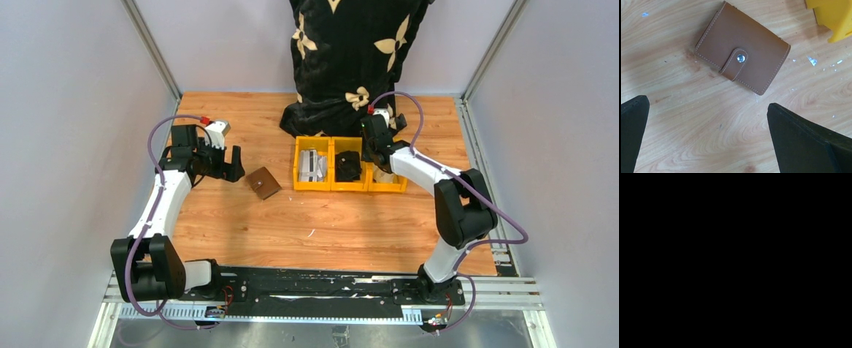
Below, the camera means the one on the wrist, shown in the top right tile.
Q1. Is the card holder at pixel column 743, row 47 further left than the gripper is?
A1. nope

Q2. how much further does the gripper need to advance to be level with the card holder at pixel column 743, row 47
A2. approximately 114 millimetres

